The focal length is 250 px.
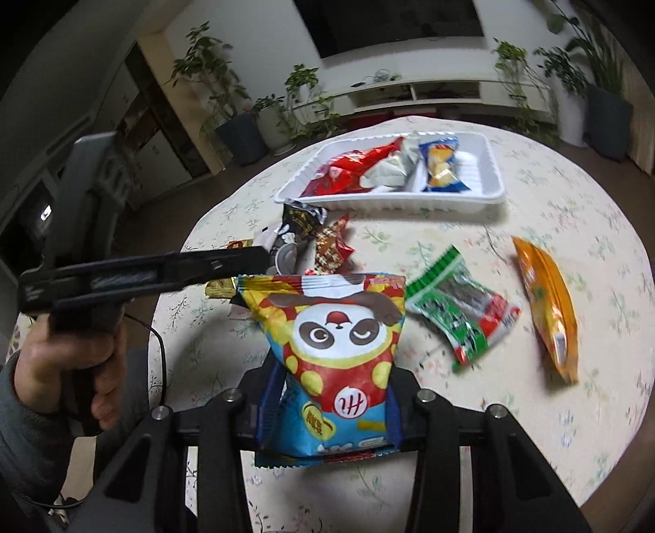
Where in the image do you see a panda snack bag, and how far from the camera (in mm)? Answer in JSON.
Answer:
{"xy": [344, 340], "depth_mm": 88}

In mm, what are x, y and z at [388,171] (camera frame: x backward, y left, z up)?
(-226, -60, 112)

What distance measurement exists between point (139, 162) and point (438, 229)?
14.182ft

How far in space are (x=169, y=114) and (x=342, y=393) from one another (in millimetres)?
3356

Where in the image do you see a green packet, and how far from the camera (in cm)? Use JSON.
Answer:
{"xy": [463, 312], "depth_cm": 13.9}

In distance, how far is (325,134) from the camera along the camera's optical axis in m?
1.792

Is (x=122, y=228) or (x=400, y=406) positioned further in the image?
(x=122, y=228)

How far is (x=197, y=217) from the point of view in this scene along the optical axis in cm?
186.9

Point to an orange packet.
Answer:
(549, 304)

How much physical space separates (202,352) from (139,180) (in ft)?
14.782

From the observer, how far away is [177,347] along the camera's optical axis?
23.3 cm

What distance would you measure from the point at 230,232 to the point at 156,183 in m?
3.949

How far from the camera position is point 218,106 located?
1.874m

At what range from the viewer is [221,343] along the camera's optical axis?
0.215 m

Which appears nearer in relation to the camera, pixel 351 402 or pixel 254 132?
pixel 351 402

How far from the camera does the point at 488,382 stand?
0.118 meters

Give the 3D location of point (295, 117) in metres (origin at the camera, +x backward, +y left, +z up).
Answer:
(-1.778, 0.274, 1.415)

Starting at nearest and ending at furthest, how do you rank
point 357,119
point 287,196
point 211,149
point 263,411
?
1. point 263,411
2. point 287,196
3. point 357,119
4. point 211,149

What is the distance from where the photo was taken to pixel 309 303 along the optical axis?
10.2cm

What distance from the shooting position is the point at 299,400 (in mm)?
85
